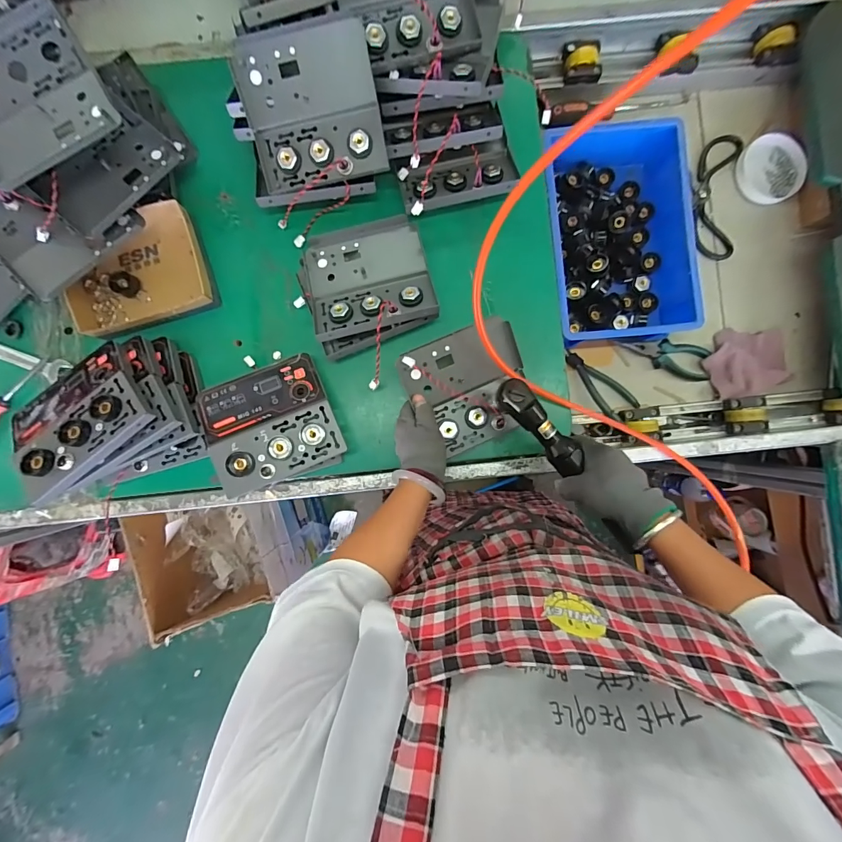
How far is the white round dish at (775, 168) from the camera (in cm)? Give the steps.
Edge pixels: (771, 132), (770, 205)
Actual span ~ 11.6 cm
Span in the image = sqrt((771 - 770)**2 + (205 - 132)**2) = 73 px
Focal length ~ 400 px
Distance from the camera = focal length * actual span / span in the image = 400 * 11.6 / 73 = 63.6 cm
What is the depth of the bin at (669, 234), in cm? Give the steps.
Edge pixels: (612, 123), (634, 337)
Actual span ~ 32.2 cm
Span in the image = sqrt((634 - 612)**2 + (337 - 123)**2) = 215 px
Distance from the camera = focal length * actual span / span in the image = 400 * 32.2 / 215 = 59.9 cm
